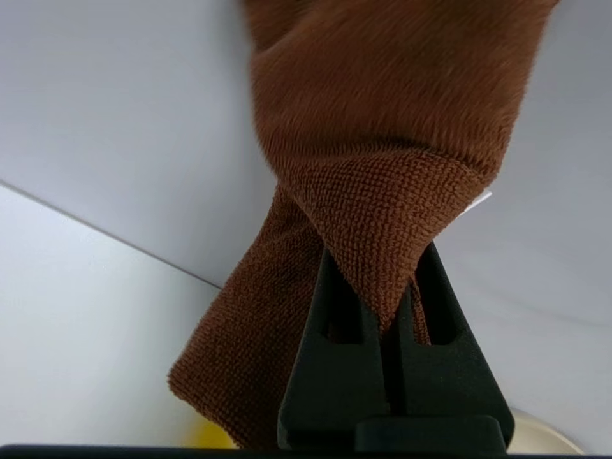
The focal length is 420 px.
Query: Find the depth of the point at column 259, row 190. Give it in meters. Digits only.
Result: 0.346
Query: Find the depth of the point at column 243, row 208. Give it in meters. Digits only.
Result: 0.352
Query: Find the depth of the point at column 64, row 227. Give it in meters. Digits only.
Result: 0.383
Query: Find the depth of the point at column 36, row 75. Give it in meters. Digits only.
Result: 0.353
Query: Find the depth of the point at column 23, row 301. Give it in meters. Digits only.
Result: 0.339
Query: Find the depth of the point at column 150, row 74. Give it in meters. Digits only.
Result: 0.336
